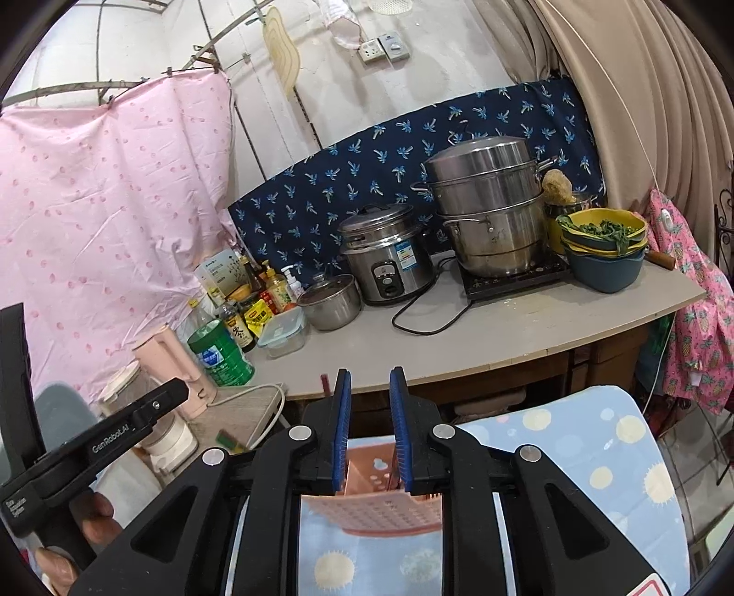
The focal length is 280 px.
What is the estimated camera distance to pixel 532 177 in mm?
515

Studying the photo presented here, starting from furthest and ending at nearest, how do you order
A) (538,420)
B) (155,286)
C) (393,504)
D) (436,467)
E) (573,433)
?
(155,286) → (538,420) → (573,433) → (393,504) → (436,467)

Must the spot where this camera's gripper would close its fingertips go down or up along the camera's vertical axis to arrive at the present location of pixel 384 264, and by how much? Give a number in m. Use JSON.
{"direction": "up", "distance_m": 0.155}

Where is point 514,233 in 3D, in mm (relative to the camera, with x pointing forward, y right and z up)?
(564, 326, 169)

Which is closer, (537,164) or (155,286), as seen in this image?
(537,164)

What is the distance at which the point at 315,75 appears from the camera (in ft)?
2.74

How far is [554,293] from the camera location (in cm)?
57.4

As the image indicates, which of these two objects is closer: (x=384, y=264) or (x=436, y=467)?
(x=436, y=467)

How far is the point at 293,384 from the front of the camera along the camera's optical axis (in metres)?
0.66

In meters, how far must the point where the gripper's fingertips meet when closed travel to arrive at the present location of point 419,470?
0.07

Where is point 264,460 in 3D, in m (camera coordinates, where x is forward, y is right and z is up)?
(0.064, -0.027, -0.040)

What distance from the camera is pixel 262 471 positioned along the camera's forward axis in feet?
0.20

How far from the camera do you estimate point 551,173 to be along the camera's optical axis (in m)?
0.60

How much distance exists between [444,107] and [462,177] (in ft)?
1.40

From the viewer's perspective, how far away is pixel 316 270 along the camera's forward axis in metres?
1.20

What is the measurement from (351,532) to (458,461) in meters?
0.38

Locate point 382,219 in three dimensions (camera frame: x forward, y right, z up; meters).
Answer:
(0.730, 0.037, 0.236)

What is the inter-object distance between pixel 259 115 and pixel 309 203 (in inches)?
19.58

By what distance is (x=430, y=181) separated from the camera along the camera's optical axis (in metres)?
0.65

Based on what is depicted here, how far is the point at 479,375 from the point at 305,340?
50.3cm

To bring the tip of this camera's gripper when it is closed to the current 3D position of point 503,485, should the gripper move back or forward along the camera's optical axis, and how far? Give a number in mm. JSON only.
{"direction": "back", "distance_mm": 68}

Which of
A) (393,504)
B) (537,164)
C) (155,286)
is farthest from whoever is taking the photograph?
(155,286)

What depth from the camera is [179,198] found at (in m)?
0.81

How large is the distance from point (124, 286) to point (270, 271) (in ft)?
1.75

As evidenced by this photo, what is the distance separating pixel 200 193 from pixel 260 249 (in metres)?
0.37

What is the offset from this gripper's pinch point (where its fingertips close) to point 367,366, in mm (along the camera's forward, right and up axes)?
(493, -5, -93)

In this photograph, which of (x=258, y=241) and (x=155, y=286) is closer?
(x=155, y=286)
